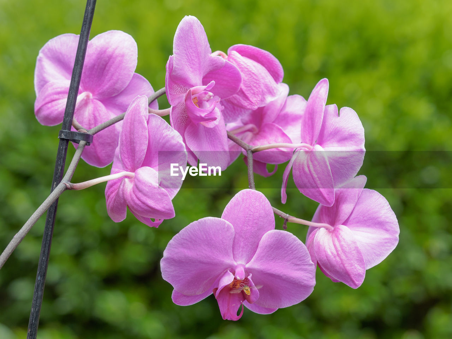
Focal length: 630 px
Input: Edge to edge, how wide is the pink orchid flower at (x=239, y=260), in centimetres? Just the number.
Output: 8.8
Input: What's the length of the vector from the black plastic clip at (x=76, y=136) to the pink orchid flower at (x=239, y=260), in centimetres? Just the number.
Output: 12.0
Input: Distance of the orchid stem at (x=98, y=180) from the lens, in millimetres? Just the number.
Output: 350
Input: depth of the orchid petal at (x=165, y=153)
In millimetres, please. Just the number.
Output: 355
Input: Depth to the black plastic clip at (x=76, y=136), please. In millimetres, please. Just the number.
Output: 368
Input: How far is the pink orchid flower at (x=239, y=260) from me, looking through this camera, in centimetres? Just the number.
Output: 37.5
